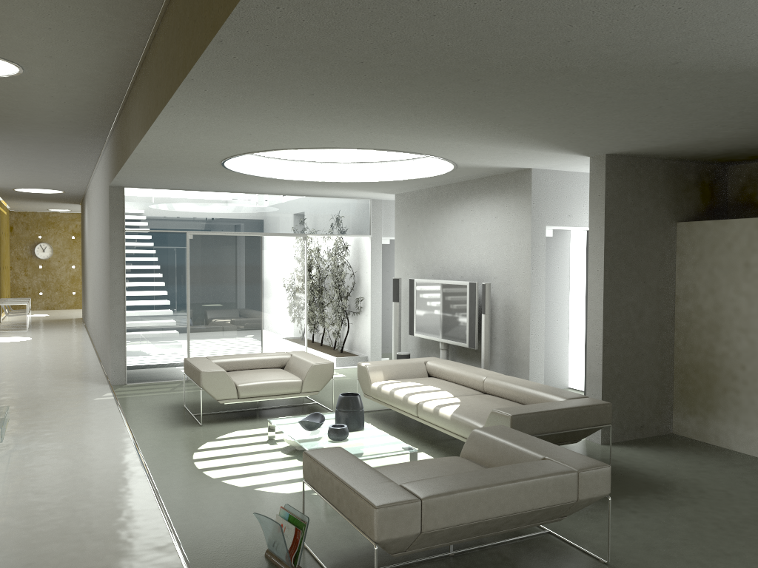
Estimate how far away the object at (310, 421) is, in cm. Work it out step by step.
Edges: (303, 428), (323, 414)
Real size ≈ 21.2 cm
Size in pixels = √((323 - 303)² + (428 - 414)²) = 24 px
Focal length ≈ 660 px
Distance from the camera = focal length × real size / size in pixels = 660 × 21.2 / 24 = 583.0 cm
